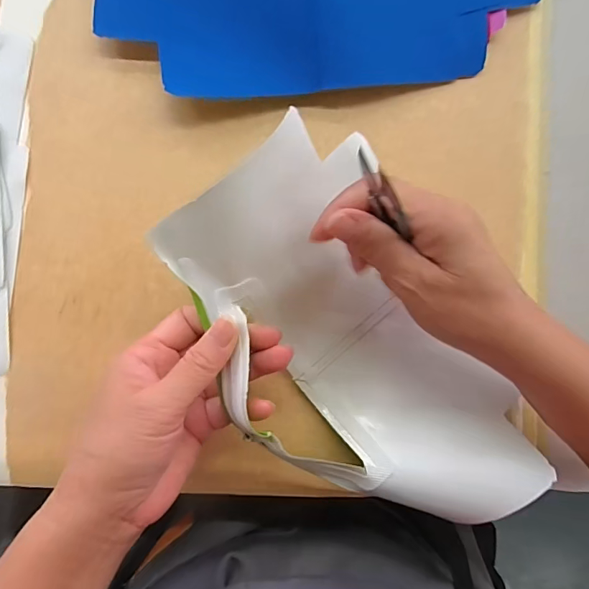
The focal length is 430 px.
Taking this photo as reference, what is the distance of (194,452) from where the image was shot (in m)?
0.26

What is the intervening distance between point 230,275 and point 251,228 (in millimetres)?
29

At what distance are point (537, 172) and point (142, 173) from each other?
11.25 inches

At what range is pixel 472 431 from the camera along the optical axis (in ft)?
0.91

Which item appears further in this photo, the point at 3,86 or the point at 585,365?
the point at 3,86

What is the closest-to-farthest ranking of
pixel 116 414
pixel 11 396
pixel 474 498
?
pixel 116 414 < pixel 474 498 < pixel 11 396

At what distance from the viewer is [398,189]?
8.89 inches

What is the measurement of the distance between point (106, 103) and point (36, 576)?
0.29m

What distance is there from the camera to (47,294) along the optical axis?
0.30 metres

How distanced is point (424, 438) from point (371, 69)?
25.9 cm

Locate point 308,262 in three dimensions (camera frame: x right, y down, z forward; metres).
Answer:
(0.009, -0.021, 0.279)

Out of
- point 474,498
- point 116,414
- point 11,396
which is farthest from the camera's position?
point 11,396

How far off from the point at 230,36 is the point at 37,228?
19.1 cm

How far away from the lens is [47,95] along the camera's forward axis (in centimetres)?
30.6

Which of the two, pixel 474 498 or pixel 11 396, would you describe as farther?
pixel 11 396

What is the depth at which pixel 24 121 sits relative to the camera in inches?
11.99

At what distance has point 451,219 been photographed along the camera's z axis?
0.21 meters

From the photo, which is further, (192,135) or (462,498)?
(192,135)

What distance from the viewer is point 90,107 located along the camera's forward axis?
1.009 ft

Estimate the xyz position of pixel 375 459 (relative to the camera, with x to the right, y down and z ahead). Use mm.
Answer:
(52, 106, 277)

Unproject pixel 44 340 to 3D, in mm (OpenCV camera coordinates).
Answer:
(-173, 32, 298)

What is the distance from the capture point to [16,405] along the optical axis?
0.29 meters

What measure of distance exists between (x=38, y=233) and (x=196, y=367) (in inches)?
6.56
